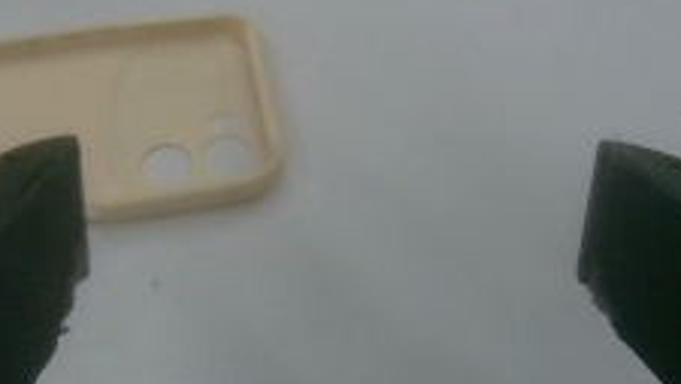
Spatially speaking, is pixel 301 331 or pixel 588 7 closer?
pixel 301 331

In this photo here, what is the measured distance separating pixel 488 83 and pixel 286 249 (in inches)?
3.92

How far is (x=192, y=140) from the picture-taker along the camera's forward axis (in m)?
0.224

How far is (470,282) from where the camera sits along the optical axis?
203 millimetres

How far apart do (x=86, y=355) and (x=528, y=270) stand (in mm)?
131

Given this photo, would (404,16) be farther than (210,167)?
Yes

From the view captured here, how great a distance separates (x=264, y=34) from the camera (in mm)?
253

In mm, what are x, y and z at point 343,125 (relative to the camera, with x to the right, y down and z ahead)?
(1, -24, 232)

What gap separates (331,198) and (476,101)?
67 mm

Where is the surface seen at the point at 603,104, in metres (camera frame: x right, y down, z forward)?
(0.093, -0.032, 0.242)

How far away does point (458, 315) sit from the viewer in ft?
0.650

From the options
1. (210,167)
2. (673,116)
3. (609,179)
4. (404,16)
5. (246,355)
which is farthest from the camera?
(404,16)

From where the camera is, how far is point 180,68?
9.47 inches

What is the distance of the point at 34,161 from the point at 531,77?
0.661 feet

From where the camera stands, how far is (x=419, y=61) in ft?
0.818

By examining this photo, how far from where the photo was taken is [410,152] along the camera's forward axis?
227 millimetres

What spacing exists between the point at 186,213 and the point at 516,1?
159 millimetres

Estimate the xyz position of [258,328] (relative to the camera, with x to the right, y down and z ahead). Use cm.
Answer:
(-2.4, 3.9, 19.2)

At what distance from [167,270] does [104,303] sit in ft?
0.068

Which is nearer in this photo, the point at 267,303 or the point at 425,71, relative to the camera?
the point at 267,303

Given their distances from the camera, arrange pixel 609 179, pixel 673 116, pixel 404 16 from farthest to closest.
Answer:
pixel 404 16 → pixel 673 116 → pixel 609 179

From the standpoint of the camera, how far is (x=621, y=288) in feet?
0.317

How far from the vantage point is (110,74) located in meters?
0.237
